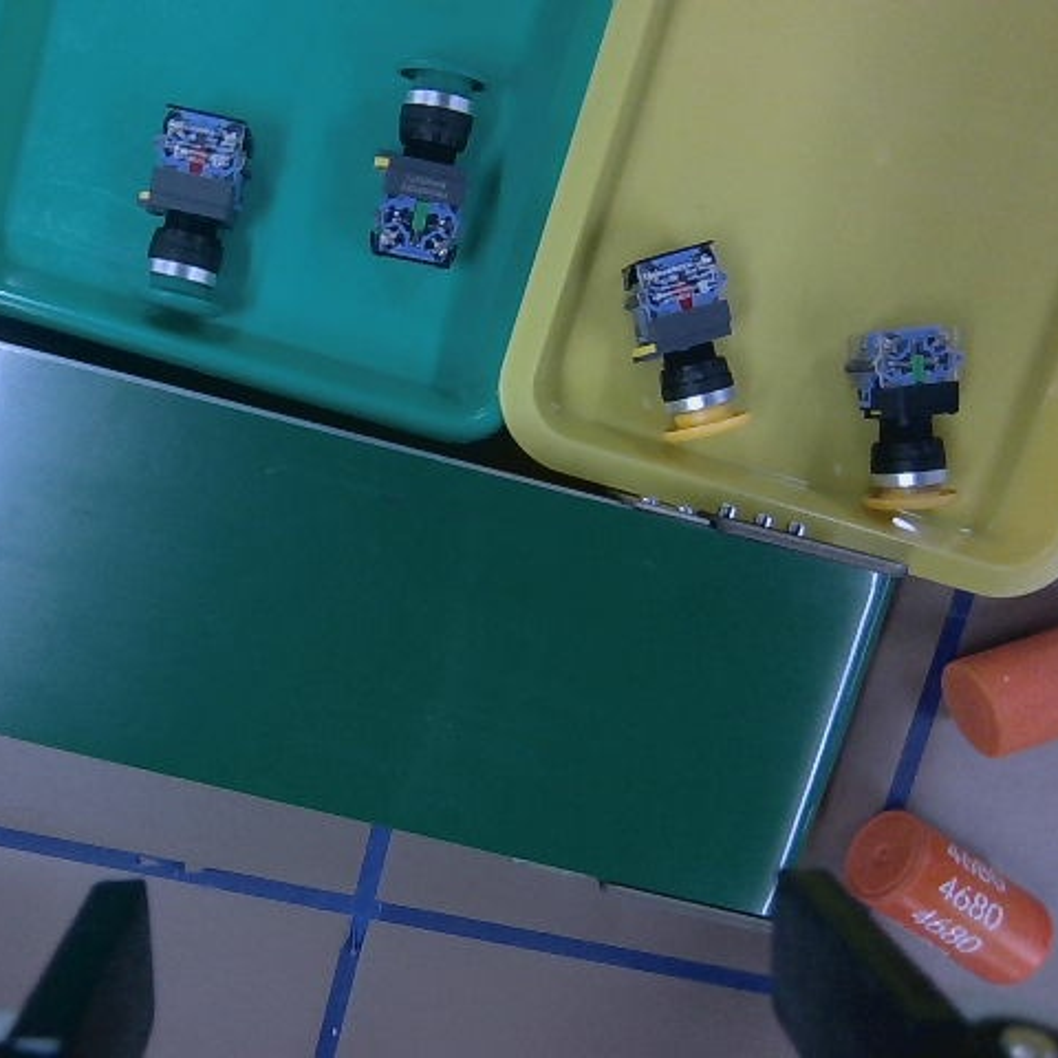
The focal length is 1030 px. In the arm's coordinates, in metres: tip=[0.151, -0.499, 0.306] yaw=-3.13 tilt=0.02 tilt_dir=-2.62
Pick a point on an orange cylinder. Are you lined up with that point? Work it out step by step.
Orange cylinder: pixel (907, 869)
Spot straight below the gripper: (403, 615)
Error right in the image ≈ 0.227 m
Error up in the image ≈ -0.131 m
Image right, in the arm's axes = (cos(yaw), sin(yaw)) = (cos(-3.13), sin(-3.13)) = (-1.000, -0.012)
Image up, in the arm's axes = (-sin(yaw), cos(yaw)) = (0.012, -1.000)
Move = error right · image right + error up · image up = 0.227 · (-1.000, -0.012) + (-0.131) · (0.012, -1.000) = (-0.229, 0.128) m
Goal = tip + move = (0.151, -0.499) + (-0.229, 0.128) = (-0.078, -0.371) m
Length of the move = √((-0.229)² + 0.128²) = 0.262 m
Lined up (within 0.02 m)? 0.262 ≥ 0.02, so no
